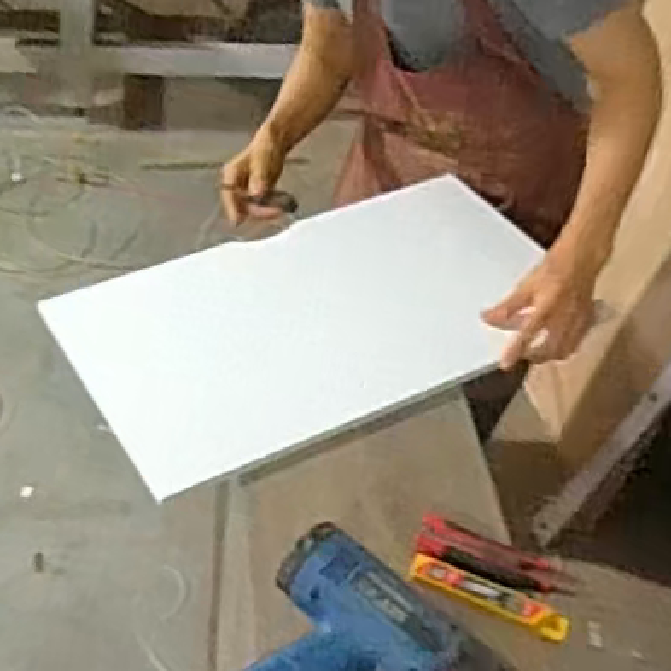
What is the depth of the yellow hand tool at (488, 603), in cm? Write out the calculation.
Edge pixels: (411, 560), (570, 632)
Physical size across the line of sight ≈ 14.4 cm
Size in pixels = √((570 - 411)² + (632 - 560)²) = 175 px
Focal length ≈ 1030 px
Distance = focal length · physical size / size in pixels = 1030 · 14.4 / 175 = 84.8 cm
